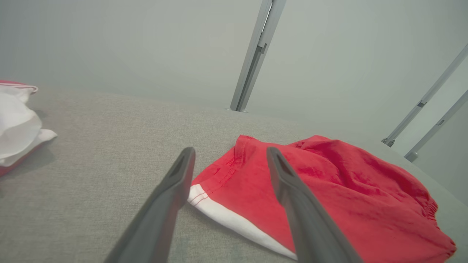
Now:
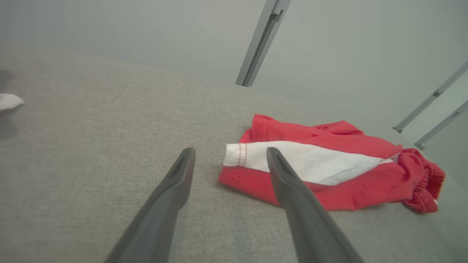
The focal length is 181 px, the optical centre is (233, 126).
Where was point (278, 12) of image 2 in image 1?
[262, 45]
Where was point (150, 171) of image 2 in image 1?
[157, 183]
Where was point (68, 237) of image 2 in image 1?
[98, 232]
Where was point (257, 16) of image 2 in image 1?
[245, 50]
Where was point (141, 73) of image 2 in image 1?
[146, 106]
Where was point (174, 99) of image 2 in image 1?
[175, 127]
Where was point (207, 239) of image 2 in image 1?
[202, 233]
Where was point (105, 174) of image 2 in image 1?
[123, 187]
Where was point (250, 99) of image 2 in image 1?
[240, 123]
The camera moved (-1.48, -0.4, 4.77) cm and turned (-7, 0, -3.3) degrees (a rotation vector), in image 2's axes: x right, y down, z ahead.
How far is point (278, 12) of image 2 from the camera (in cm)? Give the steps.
In image 1: (262, 45)
Lens distortion: small
Without the rotation = (262, 45) rotated by (7, 0, 3.3) degrees = (269, 19)
Parallax in x = 269 - 278 = -9 px, too small to triangulate
Depth ≈ 53.2 cm
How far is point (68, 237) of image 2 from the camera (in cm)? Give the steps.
In image 1: (98, 232)
Lens distortion: too large to triangulate
Depth ≈ 9.9 cm
